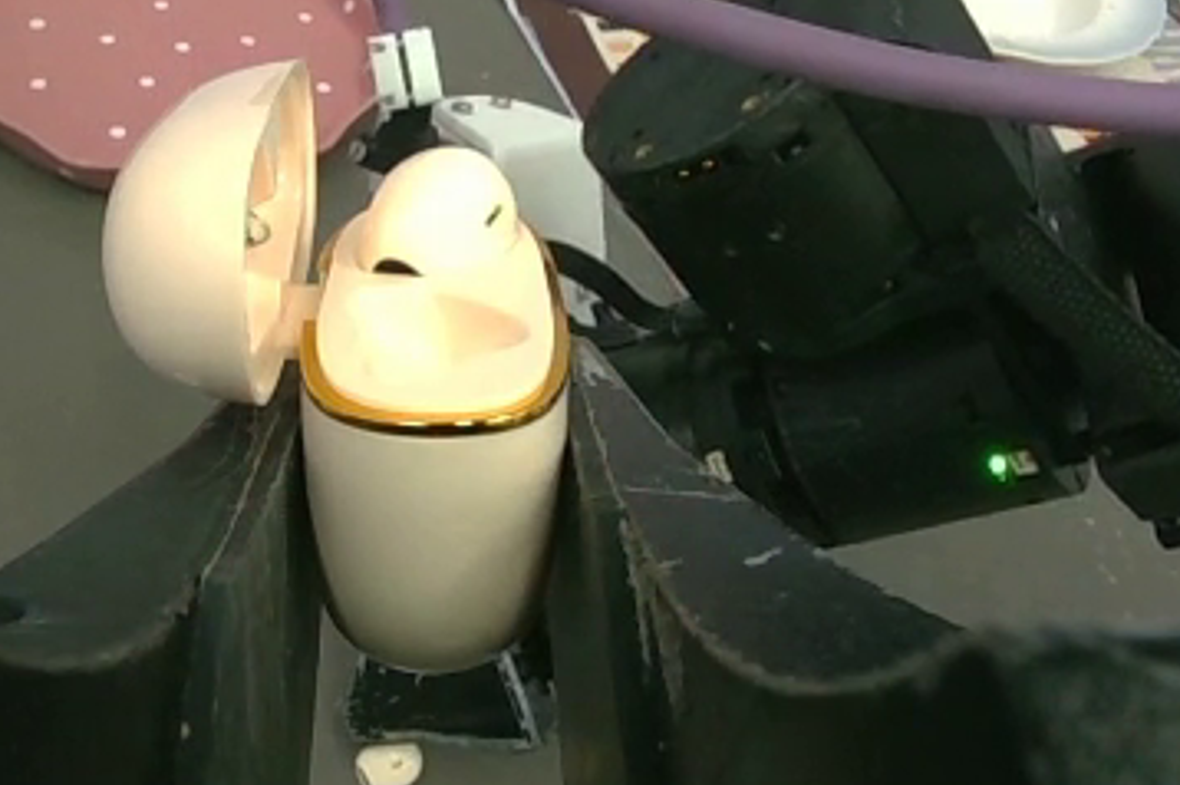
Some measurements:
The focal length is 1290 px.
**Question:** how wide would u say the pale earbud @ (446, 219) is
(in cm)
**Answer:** The pale earbud @ (446, 219): about 1.4 centimetres.

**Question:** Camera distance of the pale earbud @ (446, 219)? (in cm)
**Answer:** I'd say 12.0 centimetres.

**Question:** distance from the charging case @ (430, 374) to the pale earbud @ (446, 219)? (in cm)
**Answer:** Around 2.0 centimetres, point to point.

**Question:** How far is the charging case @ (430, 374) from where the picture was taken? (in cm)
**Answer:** Its depth is about 10.4 centimetres.

